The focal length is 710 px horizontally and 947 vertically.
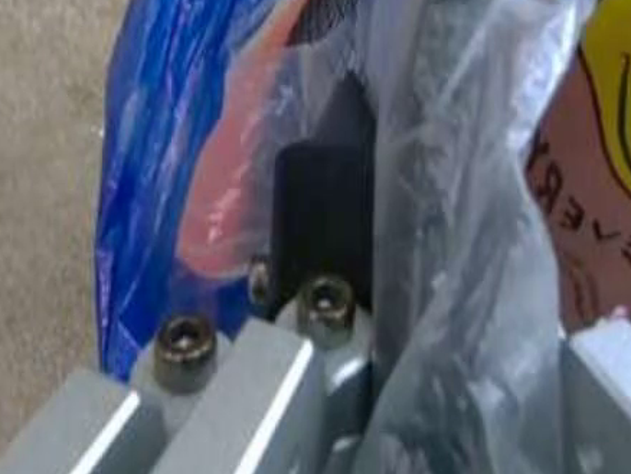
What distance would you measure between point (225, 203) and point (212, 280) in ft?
0.04

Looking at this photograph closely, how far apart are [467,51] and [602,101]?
14.5 centimetres

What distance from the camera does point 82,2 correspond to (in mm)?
443

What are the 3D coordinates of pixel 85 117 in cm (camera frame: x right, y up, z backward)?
(-14.3, 5.6, -43.4)

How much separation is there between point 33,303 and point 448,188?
0.36m

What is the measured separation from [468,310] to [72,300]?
361mm

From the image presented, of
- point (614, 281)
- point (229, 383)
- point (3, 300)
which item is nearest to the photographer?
point (229, 383)

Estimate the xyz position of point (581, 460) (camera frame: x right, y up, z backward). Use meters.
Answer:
(0.033, -0.020, -0.089)

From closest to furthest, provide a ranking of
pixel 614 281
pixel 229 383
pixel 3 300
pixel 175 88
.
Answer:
pixel 229 383, pixel 175 88, pixel 614 281, pixel 3 300

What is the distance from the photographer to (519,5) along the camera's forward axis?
0.09 meters

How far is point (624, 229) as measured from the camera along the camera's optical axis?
226 millimetres

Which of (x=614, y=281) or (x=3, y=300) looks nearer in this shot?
(x=614, y=281)

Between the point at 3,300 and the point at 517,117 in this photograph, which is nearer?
the point at 517,117

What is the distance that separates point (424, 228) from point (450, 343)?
0.01 m

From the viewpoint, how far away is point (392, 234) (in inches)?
3.98

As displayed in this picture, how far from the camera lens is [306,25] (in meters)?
0.14

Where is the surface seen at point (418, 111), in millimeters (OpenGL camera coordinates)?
(14, 13, -98)

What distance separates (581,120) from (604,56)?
18 mm

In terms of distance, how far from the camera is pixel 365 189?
0.11m

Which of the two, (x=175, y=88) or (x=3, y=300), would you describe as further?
(x=3, y=300)

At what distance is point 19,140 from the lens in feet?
1.36

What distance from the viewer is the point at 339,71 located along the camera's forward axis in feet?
0.45

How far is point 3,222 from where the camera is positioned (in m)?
0.40
